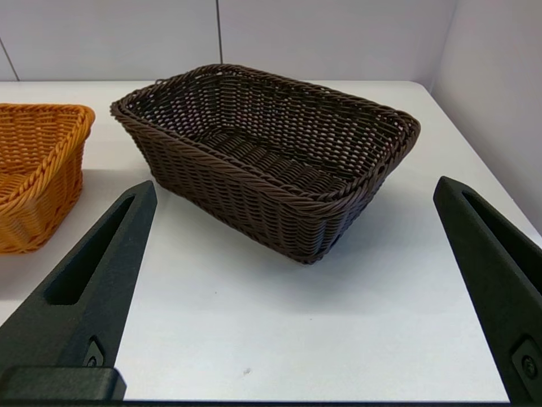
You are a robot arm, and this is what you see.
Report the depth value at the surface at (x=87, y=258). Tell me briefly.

That's 8.9 centimeters.

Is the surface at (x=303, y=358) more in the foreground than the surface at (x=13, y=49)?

Yes.

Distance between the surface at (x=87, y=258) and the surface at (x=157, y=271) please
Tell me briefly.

About 26.5 centimeters, straight-line.

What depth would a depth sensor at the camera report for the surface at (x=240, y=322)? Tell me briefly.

Depth: 29.8 centimeters.

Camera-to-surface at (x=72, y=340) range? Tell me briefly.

6.8 centimeters or so.

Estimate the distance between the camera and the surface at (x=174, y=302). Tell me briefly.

It's roughly 31.4 centimeters from the lens.

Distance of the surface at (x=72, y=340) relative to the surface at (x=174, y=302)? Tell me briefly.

Approximately 25.8 centimeters.

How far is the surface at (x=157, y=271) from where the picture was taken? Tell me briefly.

The camera is 34.1 centimeters from the surface at (x=157, y=271).

